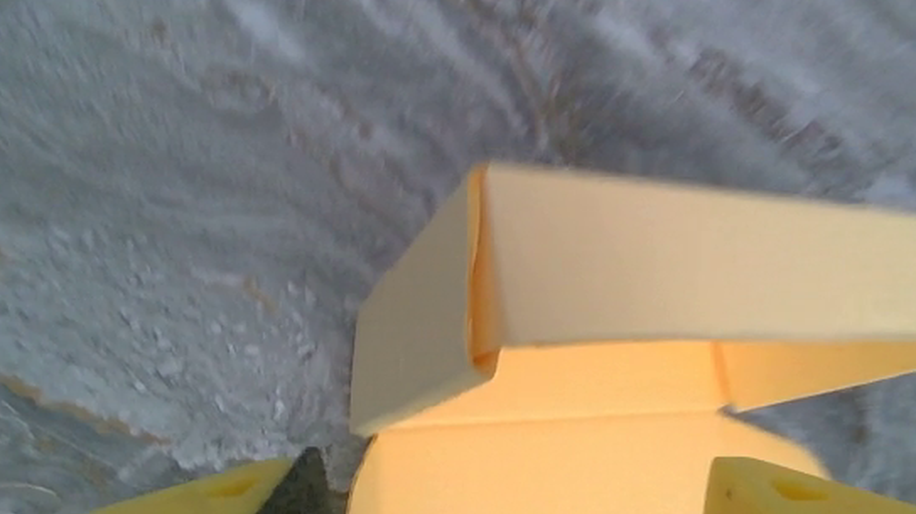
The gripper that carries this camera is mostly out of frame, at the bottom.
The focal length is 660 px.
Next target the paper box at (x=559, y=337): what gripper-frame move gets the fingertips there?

right: 0.9 cm, up: 0.0 cm and forward: 4.0 cm

